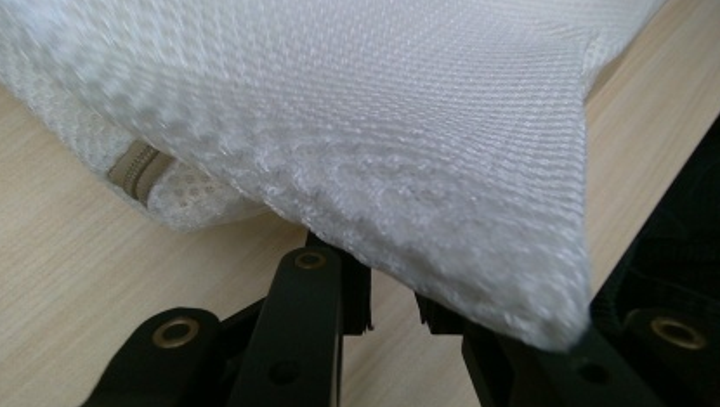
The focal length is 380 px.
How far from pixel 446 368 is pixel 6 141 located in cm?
17.2

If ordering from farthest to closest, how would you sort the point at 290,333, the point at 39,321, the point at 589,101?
the point at 589,101
the point at 39,321
the point at 290,333

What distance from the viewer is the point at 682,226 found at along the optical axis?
0.20m

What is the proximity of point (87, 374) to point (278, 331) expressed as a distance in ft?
0.33

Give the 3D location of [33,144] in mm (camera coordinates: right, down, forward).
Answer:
(-113, -20, 130)

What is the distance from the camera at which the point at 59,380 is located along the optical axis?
0.381 ft

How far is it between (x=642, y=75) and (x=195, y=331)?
212 millimetres

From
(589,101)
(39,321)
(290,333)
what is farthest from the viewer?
(589,101)

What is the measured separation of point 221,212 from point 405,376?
84 millimetres

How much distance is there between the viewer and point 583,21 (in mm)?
173

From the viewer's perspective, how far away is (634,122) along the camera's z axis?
0.551ft

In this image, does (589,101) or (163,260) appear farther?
(589,101)

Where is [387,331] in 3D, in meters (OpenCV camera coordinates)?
(0.010, 0.046, 0.135)

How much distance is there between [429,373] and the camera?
13.3 centimetres

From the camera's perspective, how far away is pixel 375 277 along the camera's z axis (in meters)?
0.14

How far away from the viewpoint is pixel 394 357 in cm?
13.3

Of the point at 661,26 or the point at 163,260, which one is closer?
the point at 163,260

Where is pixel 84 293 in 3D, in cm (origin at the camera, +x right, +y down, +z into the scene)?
(-9.0, 3.0, 12.2)

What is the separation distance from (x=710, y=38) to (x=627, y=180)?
9.6cm

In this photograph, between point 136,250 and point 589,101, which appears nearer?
point 136,250

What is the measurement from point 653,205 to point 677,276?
5.5 cm

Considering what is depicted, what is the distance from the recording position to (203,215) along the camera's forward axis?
10.5 centimetres

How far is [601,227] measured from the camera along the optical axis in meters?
0.15
